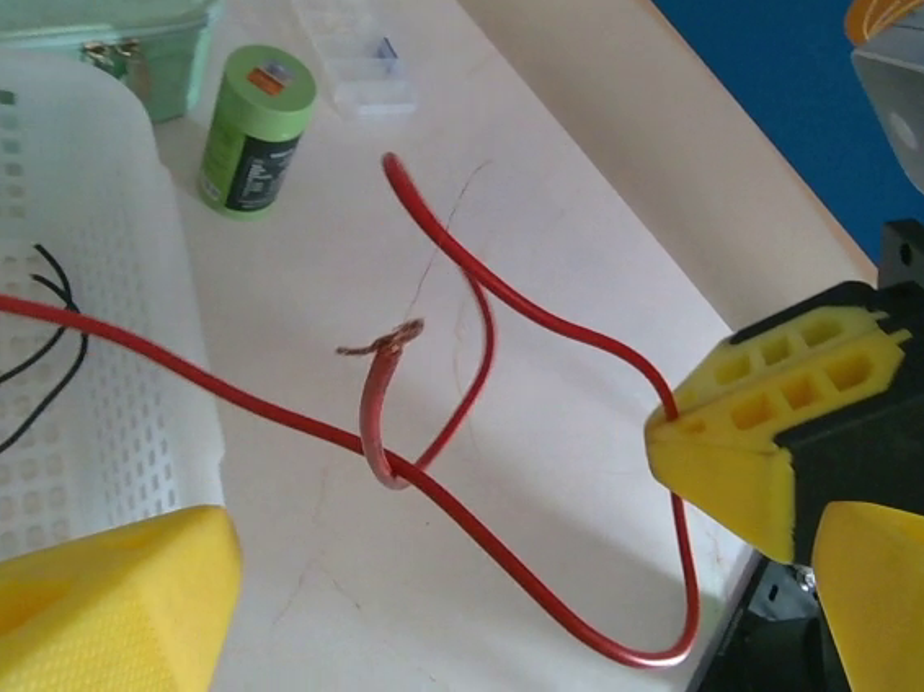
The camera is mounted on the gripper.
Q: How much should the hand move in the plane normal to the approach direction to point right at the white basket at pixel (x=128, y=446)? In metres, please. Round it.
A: 0.16 m left and 0.10 m down
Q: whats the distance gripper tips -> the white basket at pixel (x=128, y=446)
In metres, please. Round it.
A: 0.24 m
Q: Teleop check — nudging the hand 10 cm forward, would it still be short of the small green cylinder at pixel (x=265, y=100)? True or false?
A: true
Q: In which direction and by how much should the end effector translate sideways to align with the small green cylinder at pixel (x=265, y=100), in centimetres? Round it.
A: 14 cm left
